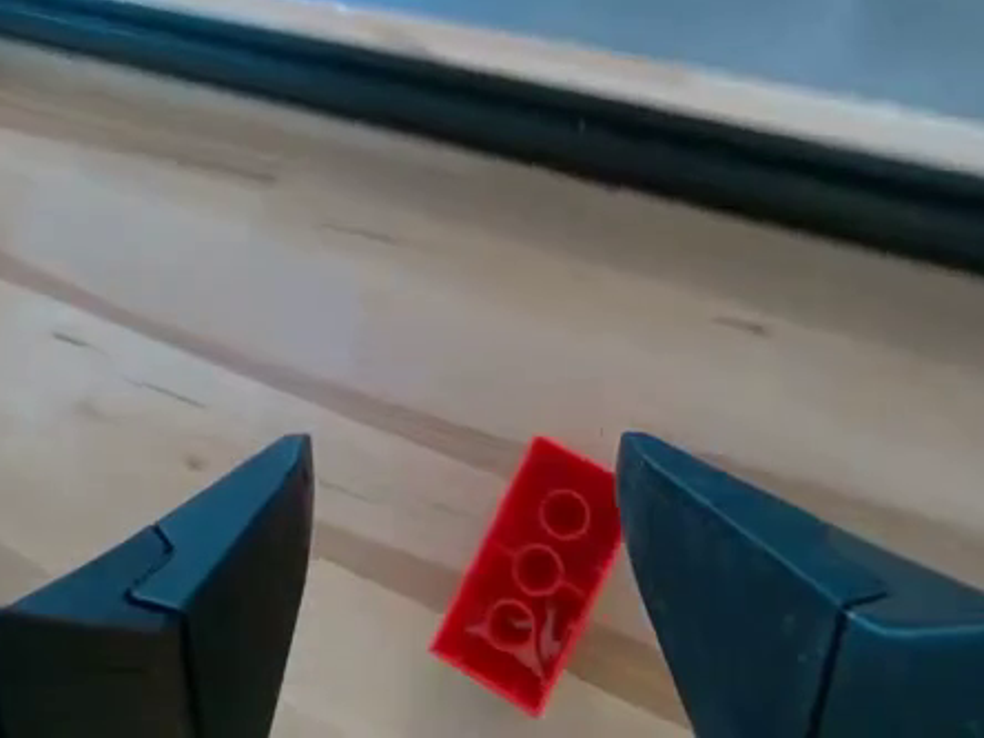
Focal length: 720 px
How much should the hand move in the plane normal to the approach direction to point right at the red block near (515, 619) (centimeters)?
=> Shift 1.9 centimeters to the right and 7.9 centimeters down.
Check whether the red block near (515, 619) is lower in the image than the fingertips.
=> Yes.
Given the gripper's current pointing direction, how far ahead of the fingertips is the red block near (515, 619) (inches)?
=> Approx. 2.2 inches.
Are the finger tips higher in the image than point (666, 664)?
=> Yes.
